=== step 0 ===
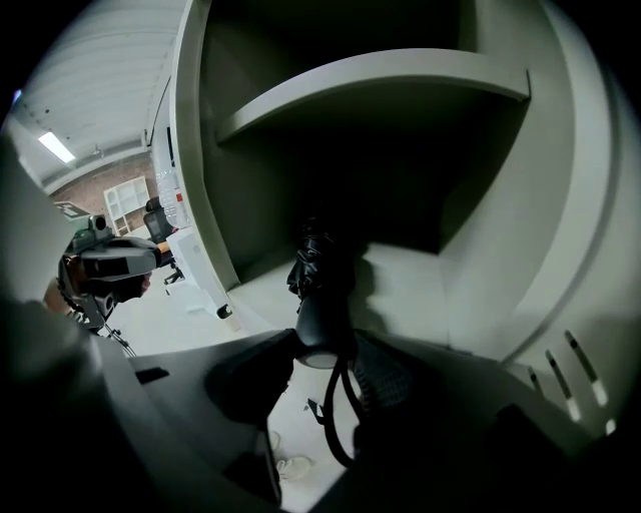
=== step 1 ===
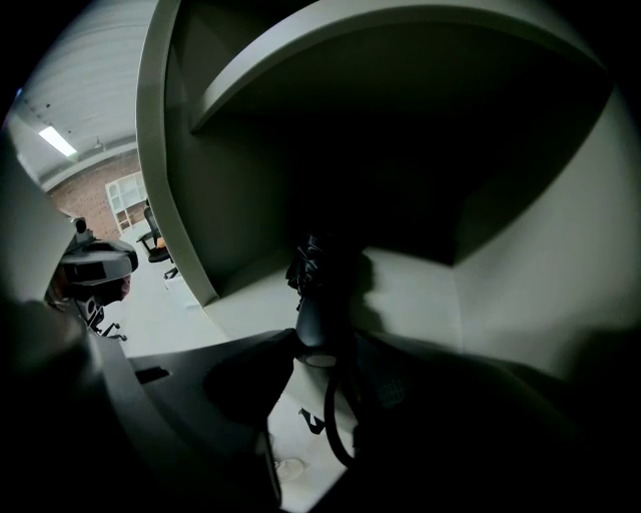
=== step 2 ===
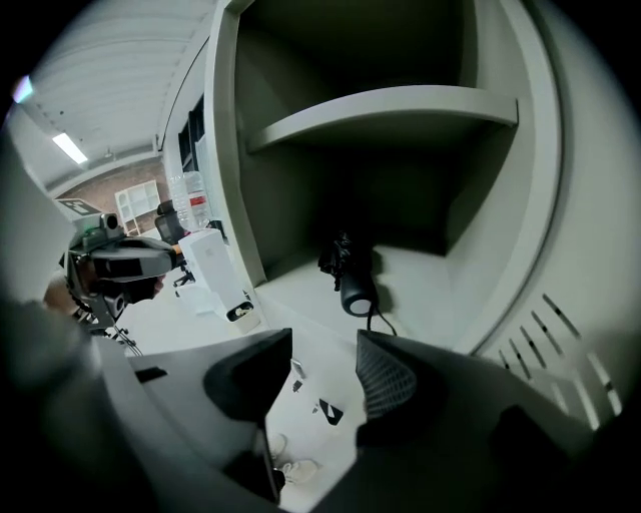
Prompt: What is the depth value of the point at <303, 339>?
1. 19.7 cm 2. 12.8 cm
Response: 1

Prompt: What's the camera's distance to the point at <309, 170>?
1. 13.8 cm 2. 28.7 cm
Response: 2

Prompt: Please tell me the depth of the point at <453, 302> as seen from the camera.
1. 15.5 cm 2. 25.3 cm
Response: 1

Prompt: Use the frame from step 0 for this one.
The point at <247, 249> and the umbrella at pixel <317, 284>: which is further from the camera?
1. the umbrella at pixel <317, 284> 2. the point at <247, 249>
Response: 2

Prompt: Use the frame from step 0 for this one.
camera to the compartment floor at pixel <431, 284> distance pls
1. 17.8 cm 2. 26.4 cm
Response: 1

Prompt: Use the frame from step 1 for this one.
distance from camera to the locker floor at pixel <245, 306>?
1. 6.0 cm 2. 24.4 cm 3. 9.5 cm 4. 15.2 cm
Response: 4

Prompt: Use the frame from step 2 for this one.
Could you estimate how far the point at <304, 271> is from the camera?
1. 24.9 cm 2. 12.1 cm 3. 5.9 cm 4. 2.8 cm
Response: 1

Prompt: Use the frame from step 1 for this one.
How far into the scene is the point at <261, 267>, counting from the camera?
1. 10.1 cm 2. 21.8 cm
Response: 2

